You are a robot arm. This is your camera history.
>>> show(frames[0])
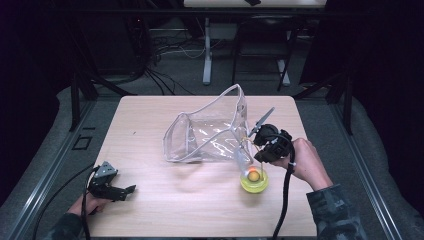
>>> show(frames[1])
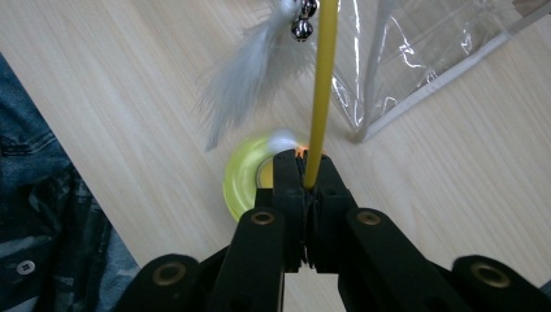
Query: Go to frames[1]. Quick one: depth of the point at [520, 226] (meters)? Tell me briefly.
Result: The point at [520, 226] sits about 0.291 meters away.
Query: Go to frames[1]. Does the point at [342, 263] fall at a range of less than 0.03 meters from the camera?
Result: no
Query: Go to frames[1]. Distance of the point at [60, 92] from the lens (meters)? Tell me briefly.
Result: Close to 0.274 meters.
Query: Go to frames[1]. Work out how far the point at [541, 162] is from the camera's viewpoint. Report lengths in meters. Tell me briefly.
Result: Maybe 0.295 meters.
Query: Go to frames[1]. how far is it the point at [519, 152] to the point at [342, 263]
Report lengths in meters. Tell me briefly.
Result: 0.323 meters or so.
